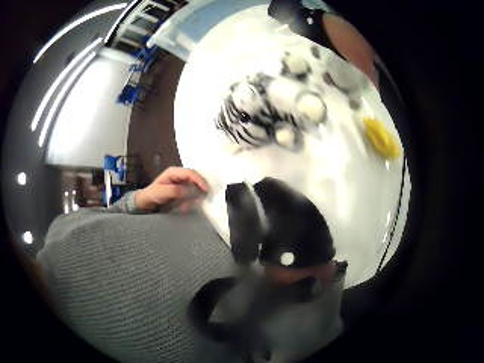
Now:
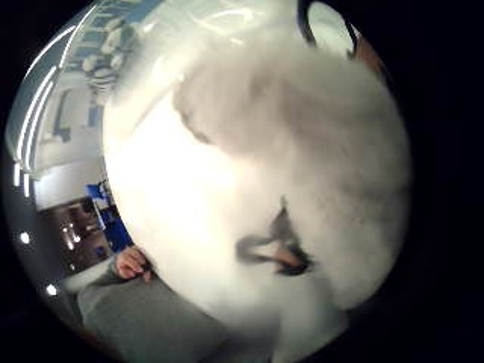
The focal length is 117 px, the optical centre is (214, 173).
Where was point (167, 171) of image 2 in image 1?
[265, 71]
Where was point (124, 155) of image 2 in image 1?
[219, 72]
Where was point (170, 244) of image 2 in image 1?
hidden
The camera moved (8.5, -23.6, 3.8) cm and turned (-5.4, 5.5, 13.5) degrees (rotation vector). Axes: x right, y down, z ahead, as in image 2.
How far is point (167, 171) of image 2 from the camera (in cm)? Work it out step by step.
Match in image 1: (265, 71)
Lens distortion: too large to triangulate
Depth by eye ~ 12.1 cm
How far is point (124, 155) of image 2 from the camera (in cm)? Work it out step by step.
Match in image 1: (219, 72)
Lens distortion: too large to triangulate
Depth by eye ~ 17.0 cm
